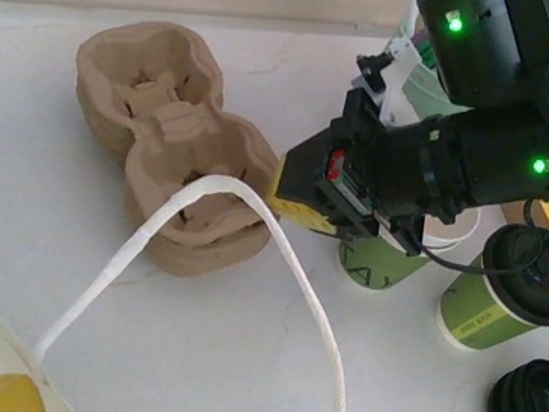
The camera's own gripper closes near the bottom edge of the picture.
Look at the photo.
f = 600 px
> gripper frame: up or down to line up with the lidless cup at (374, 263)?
down
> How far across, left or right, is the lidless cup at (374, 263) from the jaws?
3.3 centimetres to the right
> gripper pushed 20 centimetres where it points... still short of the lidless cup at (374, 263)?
yes
